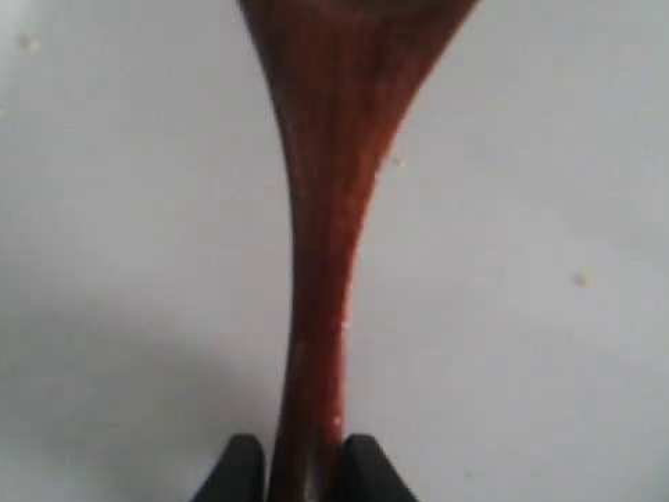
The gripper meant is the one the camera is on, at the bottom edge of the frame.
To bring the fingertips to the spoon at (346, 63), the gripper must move 0.2 inches right, 2.8 inches up and 0.3 inches back.
